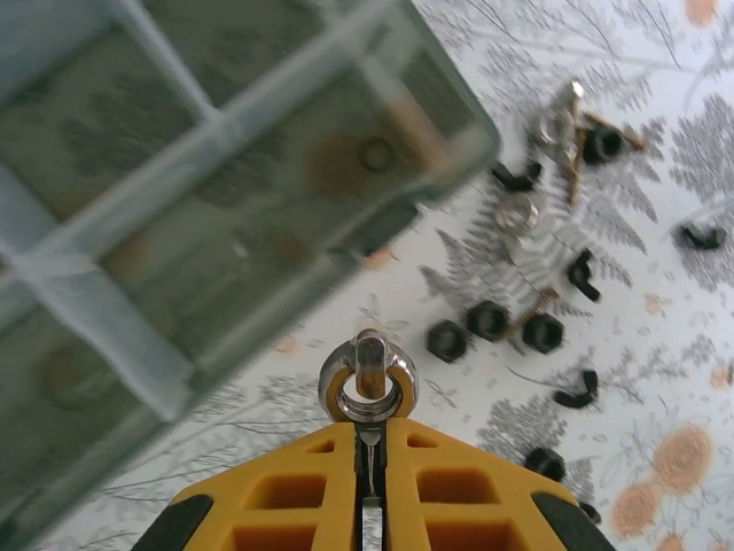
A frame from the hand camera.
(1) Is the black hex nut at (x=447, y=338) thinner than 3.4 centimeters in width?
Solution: yes
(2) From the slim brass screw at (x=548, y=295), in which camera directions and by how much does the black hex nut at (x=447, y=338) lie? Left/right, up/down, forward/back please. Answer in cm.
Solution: left by 5.3 / down by 2.0 / back by 1.1
